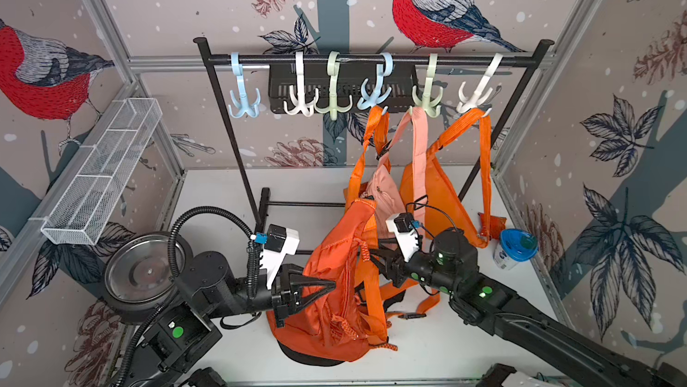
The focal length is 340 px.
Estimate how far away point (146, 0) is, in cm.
84.9
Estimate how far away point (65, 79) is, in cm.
75.7
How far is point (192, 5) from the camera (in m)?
0.85
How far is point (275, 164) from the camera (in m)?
1.27
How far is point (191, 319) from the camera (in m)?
0.50
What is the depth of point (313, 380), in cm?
79.7
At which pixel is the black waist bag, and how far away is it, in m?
(307, 359), 0.799 m
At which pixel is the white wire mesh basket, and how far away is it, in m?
(99, 167), 0.798 m
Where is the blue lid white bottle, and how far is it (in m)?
(516, 245), 0.912 m
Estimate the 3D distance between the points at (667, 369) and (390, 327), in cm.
52.2
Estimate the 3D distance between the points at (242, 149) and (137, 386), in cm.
87.6
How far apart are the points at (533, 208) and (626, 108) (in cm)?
42.3
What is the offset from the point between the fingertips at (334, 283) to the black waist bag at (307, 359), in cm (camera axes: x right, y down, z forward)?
-5.3, 24.3, 24.8
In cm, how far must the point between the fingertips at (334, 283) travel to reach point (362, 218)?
11.7
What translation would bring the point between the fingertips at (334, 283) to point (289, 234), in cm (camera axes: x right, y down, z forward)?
-6.8, -8.7, -5.0
